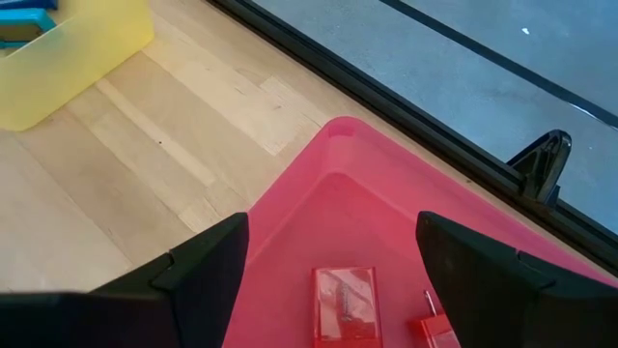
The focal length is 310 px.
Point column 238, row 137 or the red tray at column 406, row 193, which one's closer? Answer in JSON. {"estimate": "red tray at column 406, row 193"}
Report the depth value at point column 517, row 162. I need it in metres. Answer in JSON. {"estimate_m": 0.286}
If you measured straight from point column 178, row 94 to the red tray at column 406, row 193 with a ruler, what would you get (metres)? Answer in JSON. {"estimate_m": 0.236}
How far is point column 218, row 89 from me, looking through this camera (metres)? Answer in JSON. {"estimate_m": 0.315}
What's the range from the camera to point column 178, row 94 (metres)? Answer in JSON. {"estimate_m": 0.311}
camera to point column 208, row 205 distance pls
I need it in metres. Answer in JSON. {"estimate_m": 0.264}
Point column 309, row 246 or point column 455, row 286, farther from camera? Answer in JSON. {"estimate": "point column 309, row 246"}
